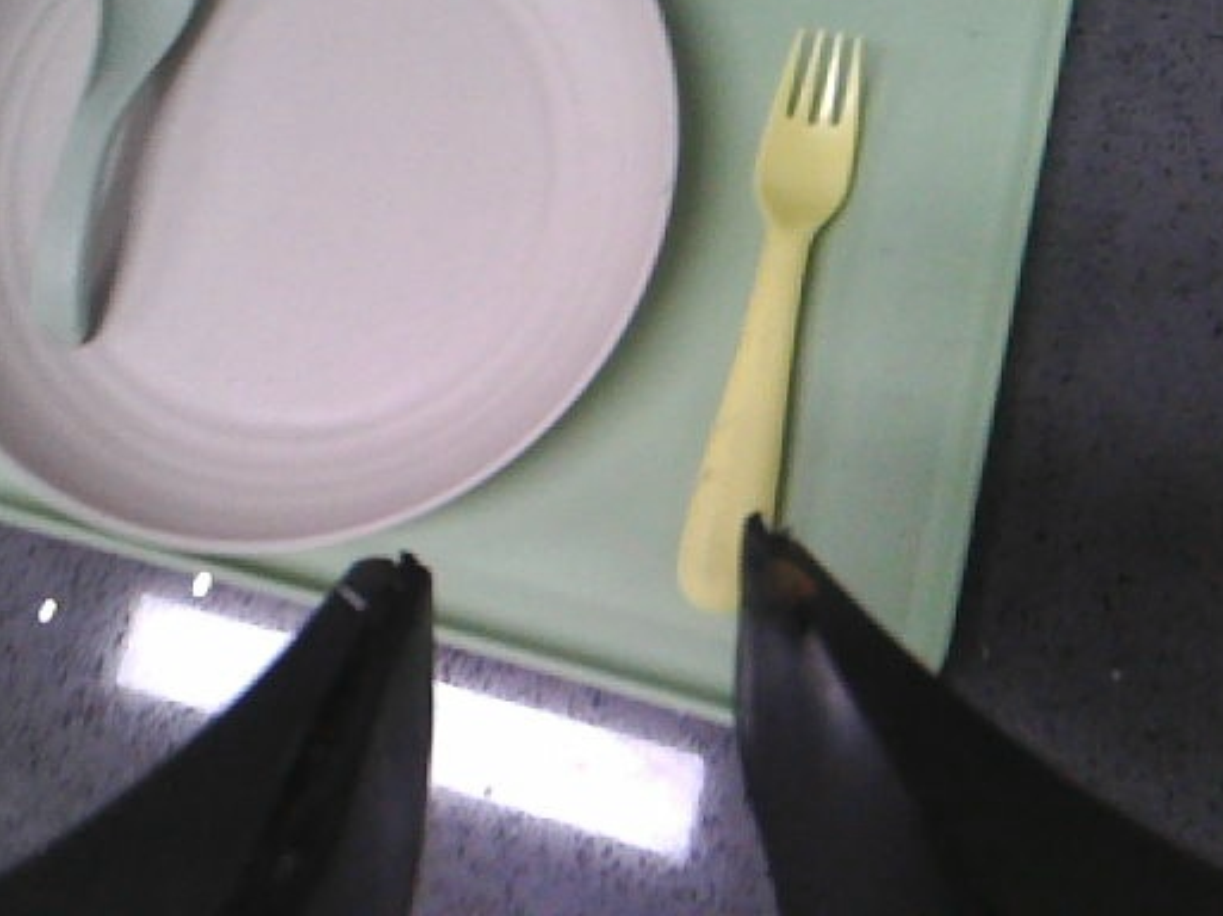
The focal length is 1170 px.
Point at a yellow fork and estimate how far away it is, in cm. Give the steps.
Position in the image: (804, 175)
Opposite edges: (716, 609), (830, 38)
Size in the image = sqrt((830 - 716)^2 + (609 - 38)^2) = 582 px
Real size: about 15.9 cm
Distance from the camera = focal length * real size / size in the image = 1170 * 15.9 / 582 = 32.0 cm
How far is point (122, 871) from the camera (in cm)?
6.5
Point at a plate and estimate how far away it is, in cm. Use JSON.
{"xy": [406, 141], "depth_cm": 34.2}
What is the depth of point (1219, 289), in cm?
30.1
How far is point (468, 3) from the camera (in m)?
0.347
